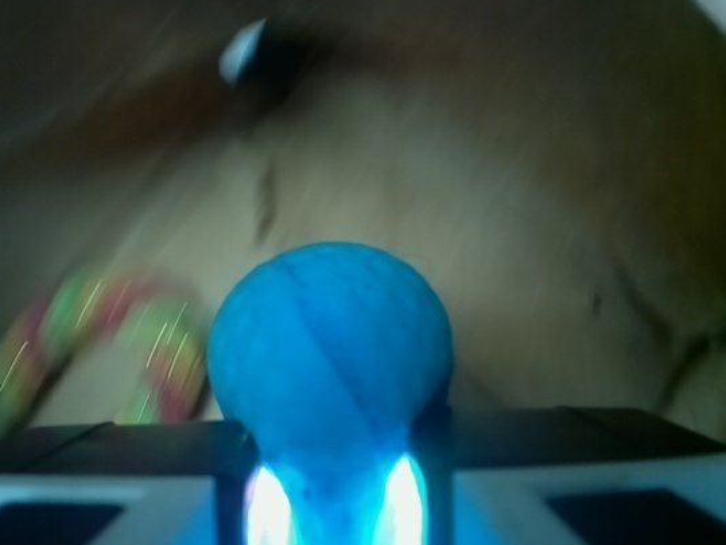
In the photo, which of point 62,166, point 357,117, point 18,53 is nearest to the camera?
point 18,53

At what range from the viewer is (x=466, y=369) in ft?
0.425

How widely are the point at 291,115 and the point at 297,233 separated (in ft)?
0.140

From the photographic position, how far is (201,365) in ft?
0.391

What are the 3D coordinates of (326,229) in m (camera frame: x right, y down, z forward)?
(-0.011, -0.013, 0.136)

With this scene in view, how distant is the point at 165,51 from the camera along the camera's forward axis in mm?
94

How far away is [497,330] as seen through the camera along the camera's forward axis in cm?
13.3

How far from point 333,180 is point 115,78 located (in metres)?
0.067

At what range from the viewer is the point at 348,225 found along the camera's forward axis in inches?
5.41

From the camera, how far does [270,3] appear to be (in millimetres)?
93

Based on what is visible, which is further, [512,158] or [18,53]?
[512,158]

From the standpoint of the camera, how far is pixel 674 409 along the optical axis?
125mm

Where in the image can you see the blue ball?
(330, 353)

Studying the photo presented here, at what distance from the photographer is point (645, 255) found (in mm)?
130

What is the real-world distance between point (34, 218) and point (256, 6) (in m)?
0.090

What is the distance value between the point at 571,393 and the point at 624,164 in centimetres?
6.4

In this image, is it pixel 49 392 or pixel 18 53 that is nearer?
pixel 18 53

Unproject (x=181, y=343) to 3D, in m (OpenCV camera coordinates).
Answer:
(-0.050, 0.020, 0.118)
